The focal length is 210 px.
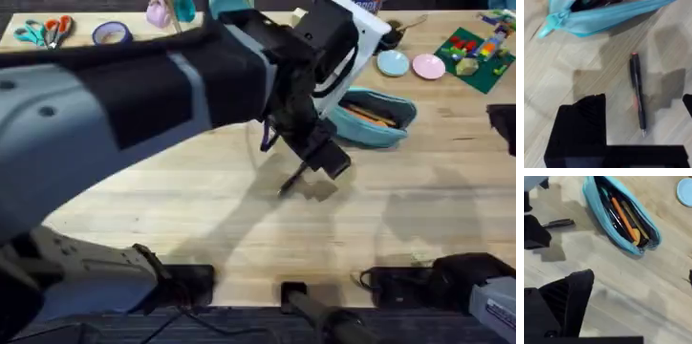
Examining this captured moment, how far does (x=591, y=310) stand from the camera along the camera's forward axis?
0.506m

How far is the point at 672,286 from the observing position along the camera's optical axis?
53.4 centimetres

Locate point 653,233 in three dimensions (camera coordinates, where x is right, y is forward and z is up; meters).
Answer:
(0.106, 0.485, 0.062)

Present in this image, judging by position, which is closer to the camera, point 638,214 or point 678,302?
point 638,214

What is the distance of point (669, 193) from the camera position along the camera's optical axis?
0.562 m

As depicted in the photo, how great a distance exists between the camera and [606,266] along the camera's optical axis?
1.709ft

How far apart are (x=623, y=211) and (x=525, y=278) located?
26.6 cm

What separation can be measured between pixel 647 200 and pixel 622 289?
0.798 feet

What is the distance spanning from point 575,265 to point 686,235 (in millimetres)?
299

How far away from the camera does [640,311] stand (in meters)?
0.518

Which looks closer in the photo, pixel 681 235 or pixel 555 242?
pixel 555 242

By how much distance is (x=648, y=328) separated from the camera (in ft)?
1.691

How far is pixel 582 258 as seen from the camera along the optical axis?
51.7 centimetres

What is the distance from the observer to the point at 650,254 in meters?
0.537

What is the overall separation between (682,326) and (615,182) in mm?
387

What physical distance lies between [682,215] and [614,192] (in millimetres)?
201

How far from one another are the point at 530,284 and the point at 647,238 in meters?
0.289

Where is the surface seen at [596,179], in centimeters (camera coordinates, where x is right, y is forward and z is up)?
(-2.6, 49.1, 18.4)

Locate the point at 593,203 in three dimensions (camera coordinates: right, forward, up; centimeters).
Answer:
(-3.2, 49.5, 12.9)

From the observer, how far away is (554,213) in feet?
1.709
